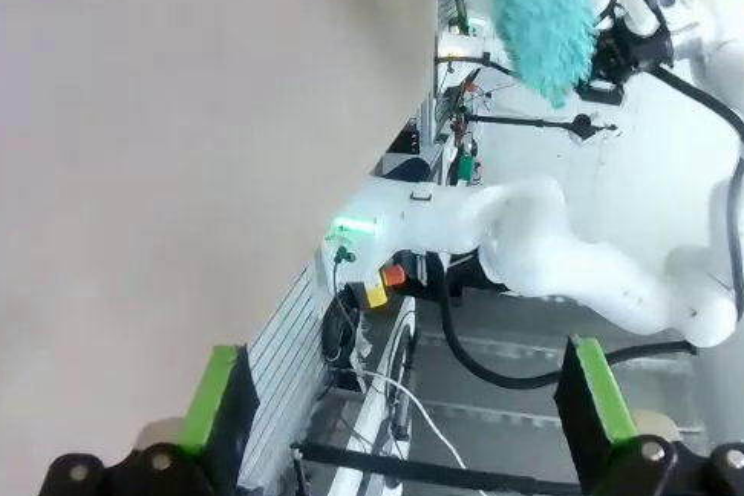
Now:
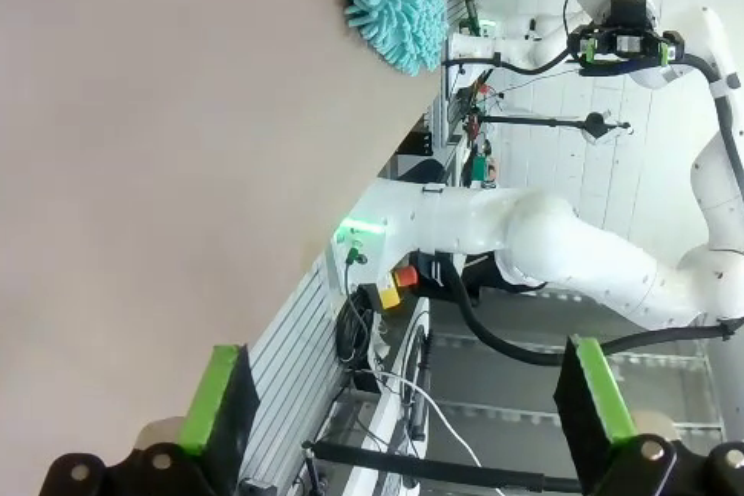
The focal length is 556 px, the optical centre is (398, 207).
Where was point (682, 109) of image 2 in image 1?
[670, 113]
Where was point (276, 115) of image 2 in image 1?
[272, 111]
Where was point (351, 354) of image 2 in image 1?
[336, 353]
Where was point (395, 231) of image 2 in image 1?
[384, 230]
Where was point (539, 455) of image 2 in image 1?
[516, 456]
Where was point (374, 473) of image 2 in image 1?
[358, 474]
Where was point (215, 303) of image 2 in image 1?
[208, 304]
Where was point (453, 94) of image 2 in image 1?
[442, 92]
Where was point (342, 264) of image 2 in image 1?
[330, 262]
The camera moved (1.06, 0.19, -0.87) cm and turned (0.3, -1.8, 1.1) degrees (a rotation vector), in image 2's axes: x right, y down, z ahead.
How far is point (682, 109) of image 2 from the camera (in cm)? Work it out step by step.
Match in image 1: (670, 113)
Lens distortion: too large to triangulate
Estimated depth: about 265.7 cm
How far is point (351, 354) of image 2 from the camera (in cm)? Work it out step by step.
Match in image 1: (336, 353)
Lens distortion: small
Without the rotation = (336, 353) rotated by (-0.3, 1.8, -1.1) degrees = (356, 357)
Parallax in x = 356 - 351 = 5 px, too small to triangulate
Estimated depth: about 101.8 cm
